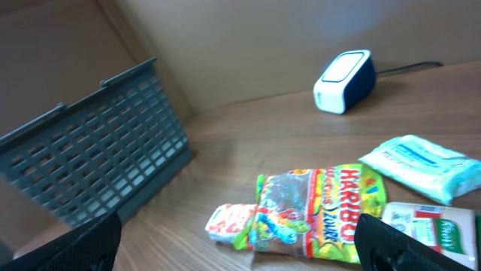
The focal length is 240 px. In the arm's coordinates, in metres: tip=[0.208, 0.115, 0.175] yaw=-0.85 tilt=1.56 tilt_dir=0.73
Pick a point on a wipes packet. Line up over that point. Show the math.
Wipes packet: at (434, 169)
Going straight down, the gripper lands: below the picture
Error right in the picture ≈ 0.158 m
Error up in the picture ≈ 0.154 m
Picture right, in the arm's axes = (cos(yaw), sin(yaw)) = (cos(-0.85), sin(-0.85)) = (0.660, -0.751)
Picture up, in the arm's axes = (-sin(yaw), cos(yaw)) = (0.751, 0.660)
Move = error right × picture right + error up × picture up = 0.158 × (0.660, -0.751) + 0.154 × (0.751, 0.660) = (0.220, -0.017) m
New position = tip + move = (0.208, 0.115) + (0.220, -0.017) = (0.428, 0.098) m
Distance to move = √(0.220² + (-0.017)²) = 0.221 m
Lined up to begin with (within 0.02 m)? 0.221 ≥ 0.02, so no
